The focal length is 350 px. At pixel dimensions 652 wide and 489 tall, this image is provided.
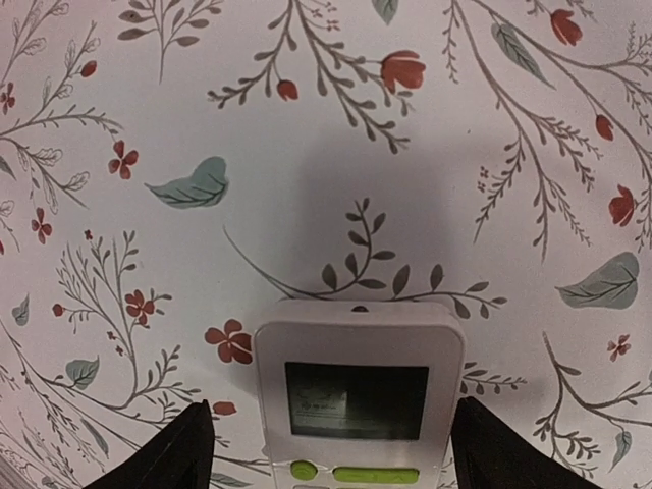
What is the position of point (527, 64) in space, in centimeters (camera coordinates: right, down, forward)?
(5.4, -4.8, 7.5)

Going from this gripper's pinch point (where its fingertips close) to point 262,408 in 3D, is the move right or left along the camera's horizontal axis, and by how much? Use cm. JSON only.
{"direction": "left", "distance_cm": 2.0}

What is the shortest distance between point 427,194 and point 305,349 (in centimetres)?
5.0

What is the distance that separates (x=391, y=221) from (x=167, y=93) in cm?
7.5

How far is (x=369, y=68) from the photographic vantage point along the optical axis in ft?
0.268

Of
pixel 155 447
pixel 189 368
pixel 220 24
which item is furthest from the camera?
pixel 189 368

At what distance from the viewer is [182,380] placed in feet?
0.365

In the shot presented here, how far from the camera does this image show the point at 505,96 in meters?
0.078

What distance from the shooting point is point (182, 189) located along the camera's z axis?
0.313 ft

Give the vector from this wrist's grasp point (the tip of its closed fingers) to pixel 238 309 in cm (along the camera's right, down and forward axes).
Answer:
(-2.8, -3.3, 0.8)

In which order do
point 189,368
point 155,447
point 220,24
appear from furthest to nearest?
point 189,368
point 220,24
point 155,447

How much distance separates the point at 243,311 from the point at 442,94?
83 mm

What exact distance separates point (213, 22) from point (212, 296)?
0.082 m

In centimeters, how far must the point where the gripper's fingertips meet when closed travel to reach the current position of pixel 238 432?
4.3

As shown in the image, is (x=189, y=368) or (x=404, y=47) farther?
(x=189, y=368)

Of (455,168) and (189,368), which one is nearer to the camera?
(455,168)

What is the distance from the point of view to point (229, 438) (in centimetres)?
11.5

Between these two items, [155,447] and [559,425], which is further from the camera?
[559,425]

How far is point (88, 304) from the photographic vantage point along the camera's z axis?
111mm

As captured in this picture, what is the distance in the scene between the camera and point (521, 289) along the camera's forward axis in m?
0.089

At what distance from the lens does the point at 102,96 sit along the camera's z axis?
3.64 inches

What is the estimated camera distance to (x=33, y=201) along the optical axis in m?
0.105

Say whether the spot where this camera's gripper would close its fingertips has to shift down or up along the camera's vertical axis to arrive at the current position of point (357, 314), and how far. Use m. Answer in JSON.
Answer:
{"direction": "up", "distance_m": 0.035}

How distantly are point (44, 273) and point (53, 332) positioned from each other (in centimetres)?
2.8

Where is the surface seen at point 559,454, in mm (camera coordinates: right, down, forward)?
(93, 85, 99)

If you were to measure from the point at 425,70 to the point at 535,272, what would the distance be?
63 mm

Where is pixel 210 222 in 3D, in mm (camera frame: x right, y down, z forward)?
(-34, -6, 96)
